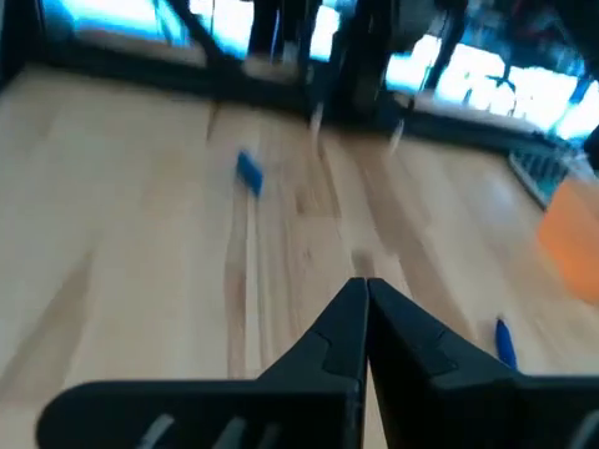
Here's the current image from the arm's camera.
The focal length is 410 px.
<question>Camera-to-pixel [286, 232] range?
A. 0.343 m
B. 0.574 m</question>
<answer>A</answer>
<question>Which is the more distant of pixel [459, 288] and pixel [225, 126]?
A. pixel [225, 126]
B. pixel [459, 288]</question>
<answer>A</answer>
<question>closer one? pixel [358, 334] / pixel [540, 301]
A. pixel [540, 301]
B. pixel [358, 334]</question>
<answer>B</answer>
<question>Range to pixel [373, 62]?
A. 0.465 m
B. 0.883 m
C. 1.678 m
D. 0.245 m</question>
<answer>A</answer>
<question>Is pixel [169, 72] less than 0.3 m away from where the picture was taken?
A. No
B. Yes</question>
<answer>A</answer>
